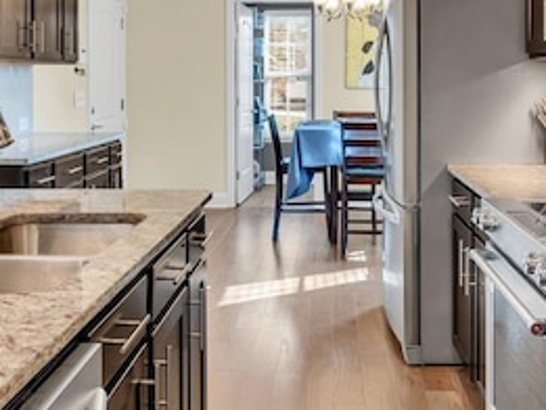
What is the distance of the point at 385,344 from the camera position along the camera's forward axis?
382cm

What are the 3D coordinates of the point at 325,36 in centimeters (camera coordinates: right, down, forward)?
(51, -165, 751)

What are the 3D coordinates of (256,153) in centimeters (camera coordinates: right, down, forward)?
(-19, -59, 886)

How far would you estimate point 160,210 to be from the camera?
2.24 m

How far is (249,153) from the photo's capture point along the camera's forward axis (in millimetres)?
8249

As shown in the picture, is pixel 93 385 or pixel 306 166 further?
pixel 306 166

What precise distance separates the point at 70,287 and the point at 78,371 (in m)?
0.21

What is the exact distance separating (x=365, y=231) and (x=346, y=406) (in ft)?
10.6

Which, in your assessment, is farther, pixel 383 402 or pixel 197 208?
pixel 383 402

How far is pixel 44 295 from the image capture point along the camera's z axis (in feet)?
4.51

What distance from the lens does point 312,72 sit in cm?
768

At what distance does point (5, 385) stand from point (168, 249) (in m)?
0.99

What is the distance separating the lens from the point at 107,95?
703 cm

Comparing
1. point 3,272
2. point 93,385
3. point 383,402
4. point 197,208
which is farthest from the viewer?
point 383,402

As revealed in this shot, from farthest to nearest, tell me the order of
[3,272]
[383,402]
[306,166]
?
[306,166], [383,402], [3,272]

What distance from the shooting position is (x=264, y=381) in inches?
134

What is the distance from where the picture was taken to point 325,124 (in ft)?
20.2

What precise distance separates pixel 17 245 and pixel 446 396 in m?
1.84

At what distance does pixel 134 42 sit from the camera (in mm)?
7516

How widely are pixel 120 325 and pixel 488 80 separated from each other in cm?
227

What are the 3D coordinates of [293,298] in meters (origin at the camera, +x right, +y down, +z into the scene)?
(0.12, 0.52, 4.60)

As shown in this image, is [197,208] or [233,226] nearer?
[197,208]

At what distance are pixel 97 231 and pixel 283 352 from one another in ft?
5.73
